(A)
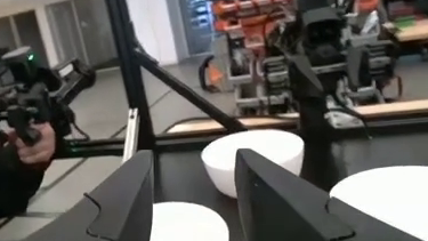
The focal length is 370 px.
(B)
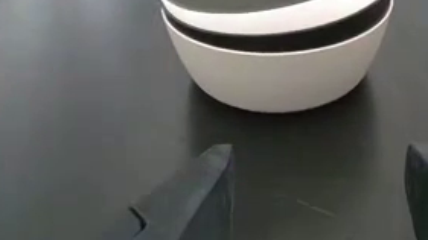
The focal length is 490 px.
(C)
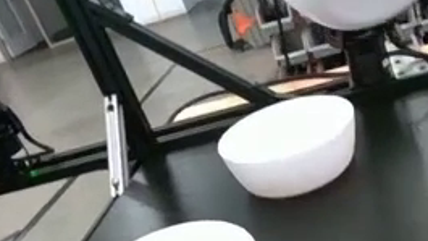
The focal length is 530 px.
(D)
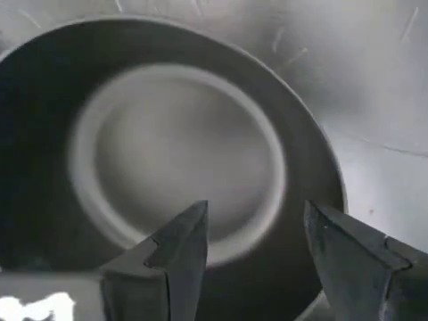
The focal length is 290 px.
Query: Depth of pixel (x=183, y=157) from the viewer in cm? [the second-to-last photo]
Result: 78.3 centimetres
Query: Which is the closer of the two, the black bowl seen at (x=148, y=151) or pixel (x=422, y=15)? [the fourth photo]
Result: Pixel (x=422, y=15)
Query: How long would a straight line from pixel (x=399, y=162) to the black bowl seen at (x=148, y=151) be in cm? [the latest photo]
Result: 14.8 centimetres
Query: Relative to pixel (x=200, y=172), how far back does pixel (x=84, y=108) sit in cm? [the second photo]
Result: 27.3 centimetres
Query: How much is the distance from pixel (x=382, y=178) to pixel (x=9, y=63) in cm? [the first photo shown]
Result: 63.4 centimetres
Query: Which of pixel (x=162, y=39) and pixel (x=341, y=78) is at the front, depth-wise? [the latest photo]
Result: Pixel (x=162, y=39)
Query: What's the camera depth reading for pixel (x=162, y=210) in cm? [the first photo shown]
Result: 46.6 centimetres
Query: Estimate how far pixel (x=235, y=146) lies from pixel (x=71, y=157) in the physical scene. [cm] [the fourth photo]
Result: 9.4 centimetres
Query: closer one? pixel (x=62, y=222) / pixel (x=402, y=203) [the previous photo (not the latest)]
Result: Pixel (x=402, y=203)
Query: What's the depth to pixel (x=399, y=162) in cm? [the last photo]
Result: 15.9 centimetres
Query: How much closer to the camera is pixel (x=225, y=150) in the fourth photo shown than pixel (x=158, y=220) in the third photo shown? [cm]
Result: 45.8 centimetres
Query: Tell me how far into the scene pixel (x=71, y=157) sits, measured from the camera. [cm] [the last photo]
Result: 16.7 centimetres
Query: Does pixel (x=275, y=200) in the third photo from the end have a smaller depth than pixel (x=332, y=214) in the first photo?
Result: No
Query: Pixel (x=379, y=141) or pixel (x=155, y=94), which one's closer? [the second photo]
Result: Pixel (x=379, y=141)
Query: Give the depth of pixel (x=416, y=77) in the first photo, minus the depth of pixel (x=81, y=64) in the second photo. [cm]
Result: 299.6 centimetres
